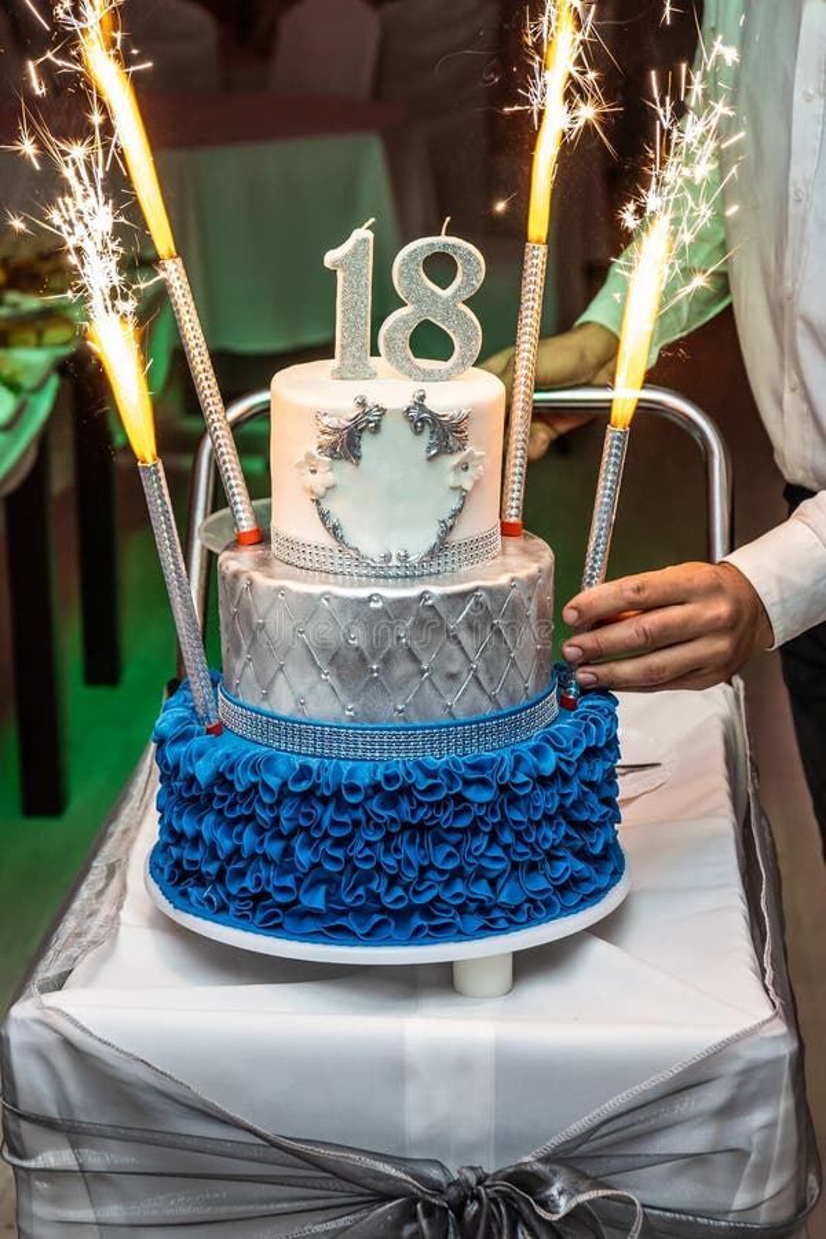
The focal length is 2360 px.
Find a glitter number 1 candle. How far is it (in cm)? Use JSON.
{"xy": [353, 304], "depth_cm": 147.4}
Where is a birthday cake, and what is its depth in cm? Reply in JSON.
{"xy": [388, 694], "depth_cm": 145.0}
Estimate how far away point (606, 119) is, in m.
1.992
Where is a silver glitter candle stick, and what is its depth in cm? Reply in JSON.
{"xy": [523, 387], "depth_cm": 156.5}
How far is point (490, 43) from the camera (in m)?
1.982
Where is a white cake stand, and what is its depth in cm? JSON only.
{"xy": [467, 957], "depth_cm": 142.3}
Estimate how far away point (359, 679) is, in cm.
144.8
